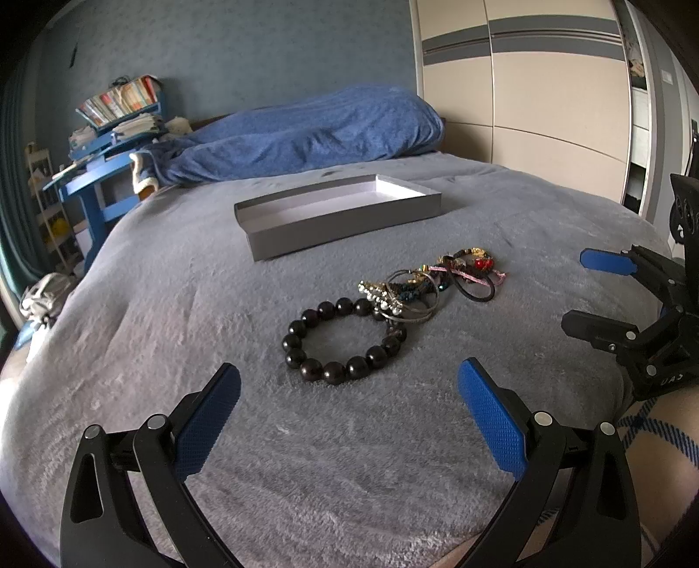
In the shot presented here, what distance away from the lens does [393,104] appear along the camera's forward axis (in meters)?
1.017

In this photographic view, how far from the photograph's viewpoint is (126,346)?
0.192 meters

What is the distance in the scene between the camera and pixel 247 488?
0.100 meters

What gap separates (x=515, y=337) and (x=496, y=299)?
0.050 metres

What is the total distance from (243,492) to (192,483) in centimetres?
3.2

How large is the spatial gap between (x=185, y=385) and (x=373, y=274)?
0.646 ft

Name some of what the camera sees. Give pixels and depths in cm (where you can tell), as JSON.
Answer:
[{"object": "empty grey box", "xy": [336, 214], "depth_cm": 31.8}, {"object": "red-bead bracelet", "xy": [475, 261]}, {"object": "black hair tie", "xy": [475, 286]}, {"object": "blue duvet", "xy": [305, 135], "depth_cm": 99.6}, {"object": "wardrobe", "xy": [545, 101]}, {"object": "black bead bracelet", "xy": [344, 341]}]

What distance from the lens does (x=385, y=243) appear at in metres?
0.326

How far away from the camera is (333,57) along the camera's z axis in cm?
141.9

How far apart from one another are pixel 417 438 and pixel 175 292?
291mm

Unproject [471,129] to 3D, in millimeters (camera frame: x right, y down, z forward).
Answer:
(831, -1088, 1464)

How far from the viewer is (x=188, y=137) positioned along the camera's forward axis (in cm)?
104.4

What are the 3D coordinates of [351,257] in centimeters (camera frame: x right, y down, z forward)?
(0.3, -3.5, 30.0)

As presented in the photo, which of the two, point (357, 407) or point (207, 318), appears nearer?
point (357, 407)

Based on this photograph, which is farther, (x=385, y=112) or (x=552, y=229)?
(x=385, y=112)

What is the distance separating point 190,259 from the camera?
0.338 metres

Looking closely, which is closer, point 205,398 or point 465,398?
point 205,398

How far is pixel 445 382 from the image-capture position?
0.148m
